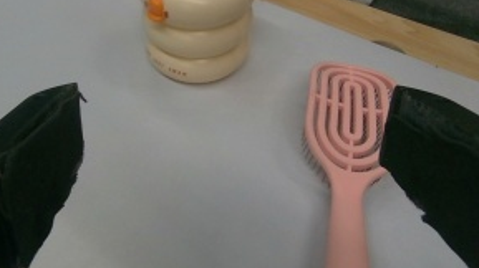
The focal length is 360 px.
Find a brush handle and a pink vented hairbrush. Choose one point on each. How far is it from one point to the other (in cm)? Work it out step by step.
Brush handle: pixel (350, 196), depth ≈ 24.1 cm
Pink vented hairbrush: pixel (350, 88), depth ≈ 30.0 cm
Difference in the image plane ≈ 7.6 cm
Depth difference = 30.0 − 24.1 = 5.9 cm
Distance = √(difference in the image plane² + depth difference²) = √(7.6² + 5.9²) = 9.6 cm
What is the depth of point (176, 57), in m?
0.321
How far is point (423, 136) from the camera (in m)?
0.077
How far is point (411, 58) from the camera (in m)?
0.370
